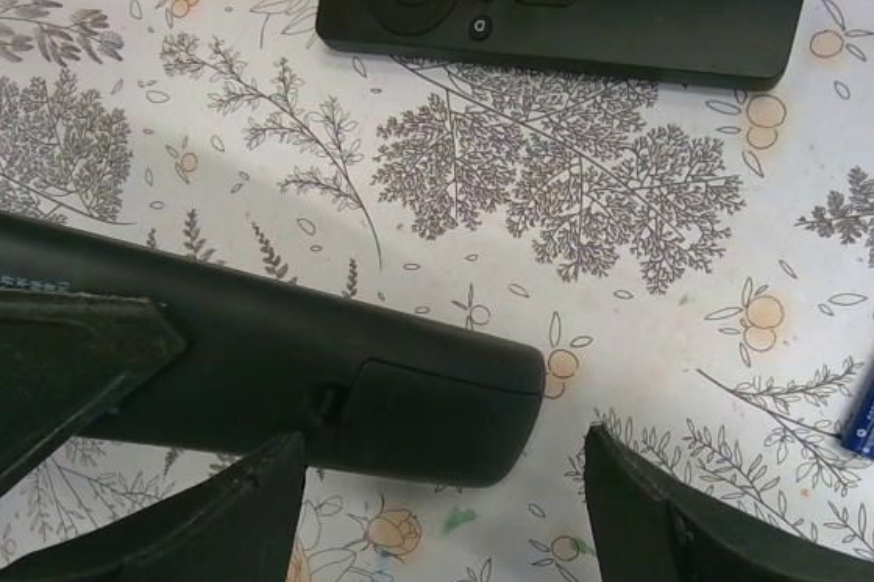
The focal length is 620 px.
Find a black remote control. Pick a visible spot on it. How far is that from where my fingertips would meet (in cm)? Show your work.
Where the fingertips would meet: at (444, 449), depth ~ 14.9 cm
Black remote control: at (704, 36), depth ~ 17.3 cm
Forward = object depth - fingertip depth = 17.3 - 14.9 = 2.4 cm
Right of the fingertips ~ 7.4 cm
Down from the fingertips ~ -11.4 cm
Total distance = sqrt(forward**2 + right**2 + down**2) = sqrt(2.4**2 + 7.4**2 + (-11.4)**2) = 13.8 cm
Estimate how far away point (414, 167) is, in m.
0.210
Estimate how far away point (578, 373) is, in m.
0.194
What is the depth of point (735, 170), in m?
0.182
